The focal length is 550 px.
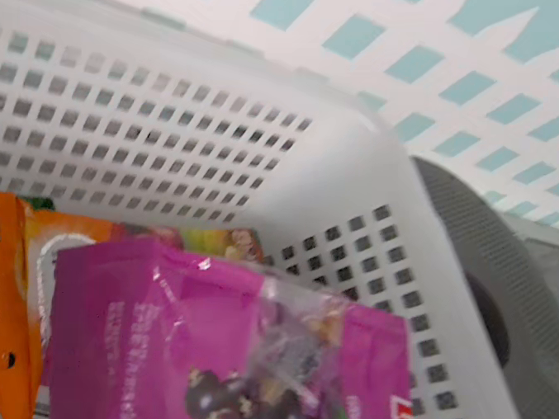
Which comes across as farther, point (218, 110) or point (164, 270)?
point (218, 110)

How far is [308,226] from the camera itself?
322 millimetres

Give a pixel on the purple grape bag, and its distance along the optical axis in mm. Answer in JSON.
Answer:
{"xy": [198, 418], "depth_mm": 179}

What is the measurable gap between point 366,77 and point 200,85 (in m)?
0.202

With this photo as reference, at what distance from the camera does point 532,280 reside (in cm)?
42.8

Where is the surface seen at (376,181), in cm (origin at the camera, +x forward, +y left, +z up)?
(30.5, -4.6, 1.5)

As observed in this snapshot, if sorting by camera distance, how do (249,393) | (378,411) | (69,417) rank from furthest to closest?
1. (378,411)
2. (249,393)
3. (69,417)

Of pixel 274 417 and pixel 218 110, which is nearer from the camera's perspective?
pixel 274 417

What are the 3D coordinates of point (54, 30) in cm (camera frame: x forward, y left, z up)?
(18.9, 8.2, 6.3)

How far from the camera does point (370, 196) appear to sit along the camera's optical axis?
1.004 feet

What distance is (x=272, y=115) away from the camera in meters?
0.274

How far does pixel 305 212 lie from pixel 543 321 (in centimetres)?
18.6

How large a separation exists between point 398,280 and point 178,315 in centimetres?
14.5

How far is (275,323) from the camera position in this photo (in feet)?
0.682

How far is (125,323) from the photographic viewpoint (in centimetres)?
16.6

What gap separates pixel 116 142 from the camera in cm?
24.2

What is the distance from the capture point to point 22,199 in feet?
0.793

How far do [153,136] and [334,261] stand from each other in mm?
118
